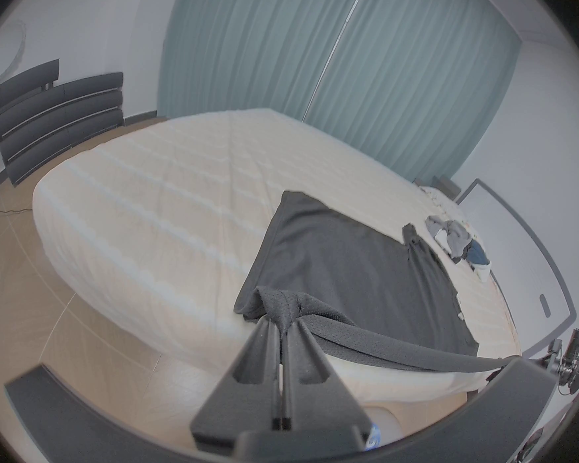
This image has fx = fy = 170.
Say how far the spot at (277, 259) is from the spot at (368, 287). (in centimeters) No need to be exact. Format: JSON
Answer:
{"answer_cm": 17}
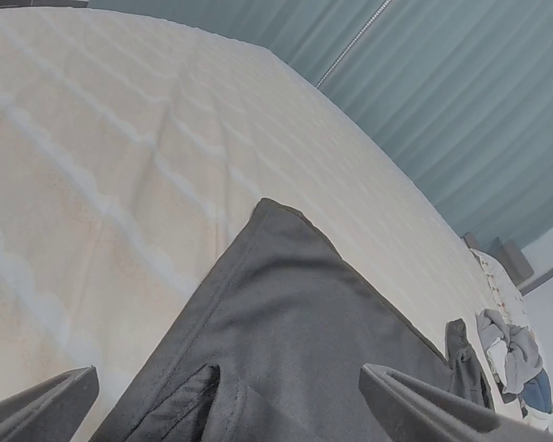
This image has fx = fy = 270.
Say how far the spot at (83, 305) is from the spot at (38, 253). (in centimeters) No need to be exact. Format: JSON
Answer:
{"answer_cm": 4}
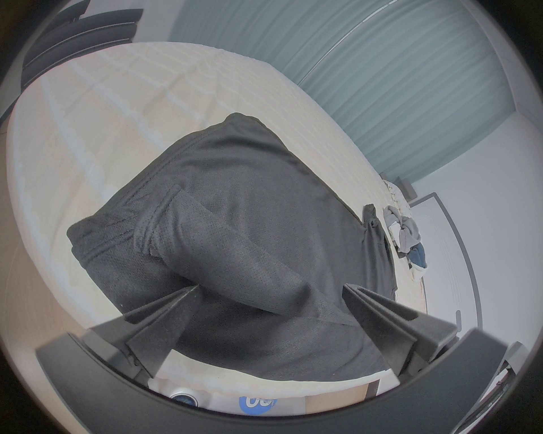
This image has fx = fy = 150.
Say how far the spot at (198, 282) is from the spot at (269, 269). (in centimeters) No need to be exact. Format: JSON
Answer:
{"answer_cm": 5}
